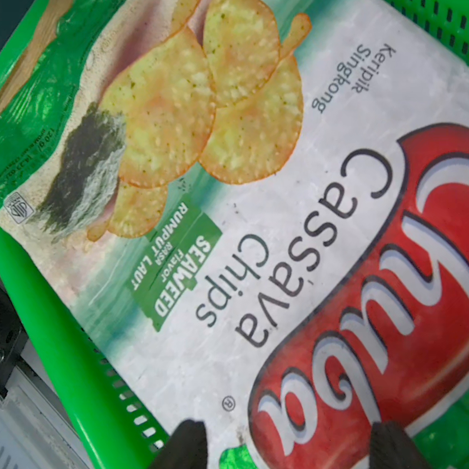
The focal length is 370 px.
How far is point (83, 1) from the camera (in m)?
0.206
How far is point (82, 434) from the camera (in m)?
0.175
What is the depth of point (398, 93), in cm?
14.5
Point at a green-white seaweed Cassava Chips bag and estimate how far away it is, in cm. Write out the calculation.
Pixel: (329, 244)
Endpoints: (160, 421), (428, 34)
Size in the image = sqrt((428 - 160)**2 + (421 - 34)**2) = 471 px
Real size ~ 18.3 cm
Depth = focal length * real size / size in the image = 370 * 18.3 / 471 = 14.4 cm
